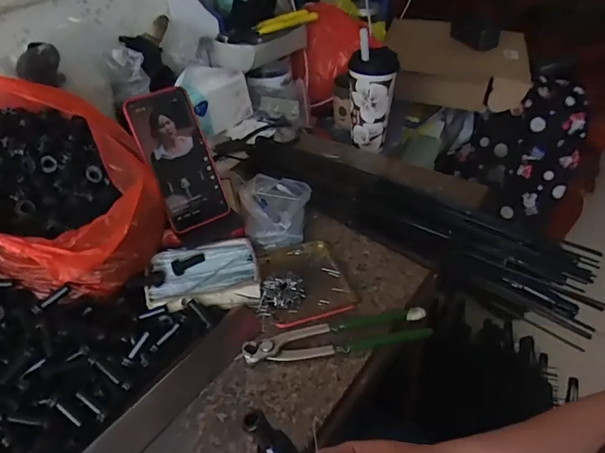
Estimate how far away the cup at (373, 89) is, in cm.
85.3
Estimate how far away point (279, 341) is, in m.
0.493
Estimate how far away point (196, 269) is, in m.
0.542
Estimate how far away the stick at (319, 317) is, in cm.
52.8
